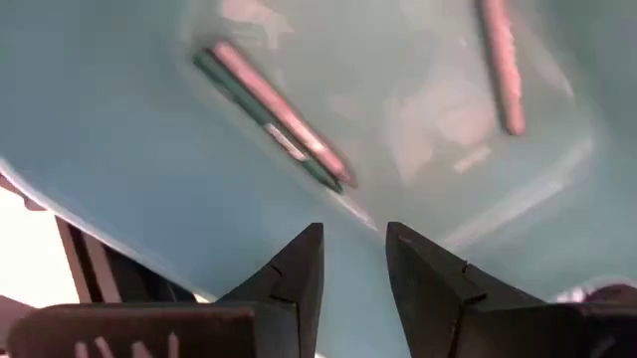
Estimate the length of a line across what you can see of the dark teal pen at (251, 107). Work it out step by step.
True size ≈ 9.0 cm
Edges: (197, 53), (336, 192)
Size in the image = √((336 − 197)² + (192 − 53)²) = 197 px
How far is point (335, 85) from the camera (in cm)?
14.0
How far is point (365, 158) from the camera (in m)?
0.159
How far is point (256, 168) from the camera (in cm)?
13.9
